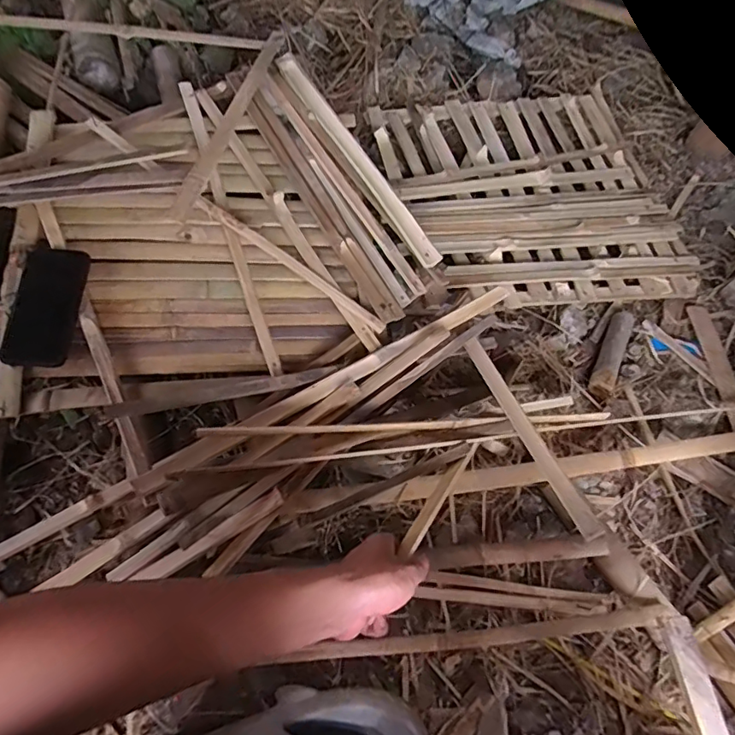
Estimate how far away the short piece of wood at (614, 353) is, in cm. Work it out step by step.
Endpoints: (624, 309), (597, 396)
True size ~ 14.8 cm
Size in the image = sqrt((624 - 597)**2 + (396 - 309)**2) = 91 px
Focal length ~ 530 px
Distance from the camera = focal length * true size / size in the image = 530 * 14.8 / 91 = 86.2 cm
